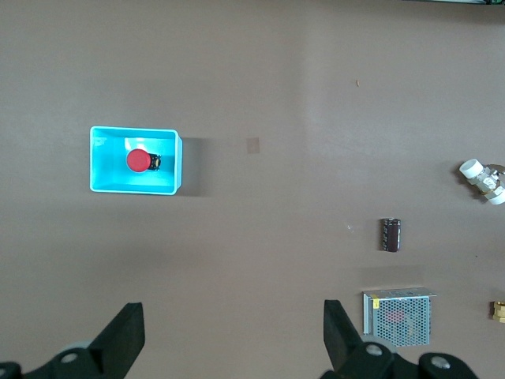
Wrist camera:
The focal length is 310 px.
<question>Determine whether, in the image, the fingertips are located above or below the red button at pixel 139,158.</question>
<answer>Below.</answer>
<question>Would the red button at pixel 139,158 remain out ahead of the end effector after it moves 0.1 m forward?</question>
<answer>Yes.</answer>
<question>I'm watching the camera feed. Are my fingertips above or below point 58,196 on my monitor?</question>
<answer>Below.</answer>
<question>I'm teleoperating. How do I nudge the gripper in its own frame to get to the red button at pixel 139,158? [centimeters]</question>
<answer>left: 17.9, then up: 8.9, then forward: 34.3</answer>
